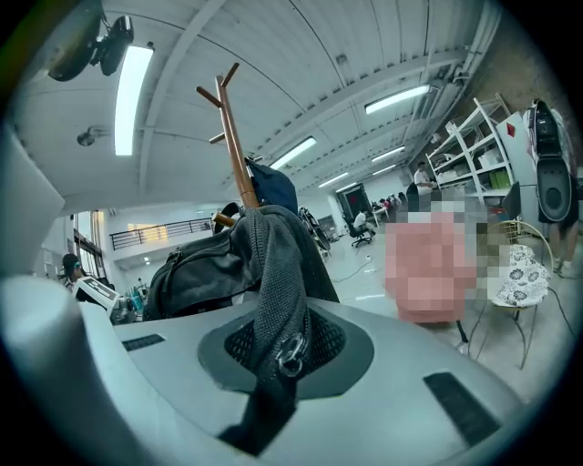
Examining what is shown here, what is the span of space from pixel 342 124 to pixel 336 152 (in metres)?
1.171

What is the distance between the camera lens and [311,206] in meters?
5.078

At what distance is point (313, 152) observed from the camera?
3.249 m

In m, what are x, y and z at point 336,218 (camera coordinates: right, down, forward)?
(1.639, -0.465, 4.822)

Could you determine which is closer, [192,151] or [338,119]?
[192,151]

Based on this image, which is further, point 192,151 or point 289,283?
point 192,151

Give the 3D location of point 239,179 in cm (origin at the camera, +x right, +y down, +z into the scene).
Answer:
(-11.7, -11.6, 28.5)

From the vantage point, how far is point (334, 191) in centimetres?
494.0

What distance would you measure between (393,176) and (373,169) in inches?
34.47

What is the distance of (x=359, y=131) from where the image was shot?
2695mm

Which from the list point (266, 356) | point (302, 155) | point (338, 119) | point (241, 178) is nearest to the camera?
point (266, 356)

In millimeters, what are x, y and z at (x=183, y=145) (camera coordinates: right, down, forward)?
(-1626, -1309, 1549)

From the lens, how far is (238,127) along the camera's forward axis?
1.743 metres

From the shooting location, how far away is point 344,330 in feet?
0.204

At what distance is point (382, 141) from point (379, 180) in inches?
67.47

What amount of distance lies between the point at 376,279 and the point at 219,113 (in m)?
3.267

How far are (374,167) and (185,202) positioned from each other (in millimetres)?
6354

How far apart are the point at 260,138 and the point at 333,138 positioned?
175.7 cm

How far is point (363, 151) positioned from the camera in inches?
146.97

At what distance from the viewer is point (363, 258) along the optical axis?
111.72 inches

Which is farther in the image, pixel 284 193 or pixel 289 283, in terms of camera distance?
pixel 284 193

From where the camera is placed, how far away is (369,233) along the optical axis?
378.0 cm

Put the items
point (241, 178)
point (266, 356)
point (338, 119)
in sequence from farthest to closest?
point (338, 119), point (241, 178), point (266, 356)
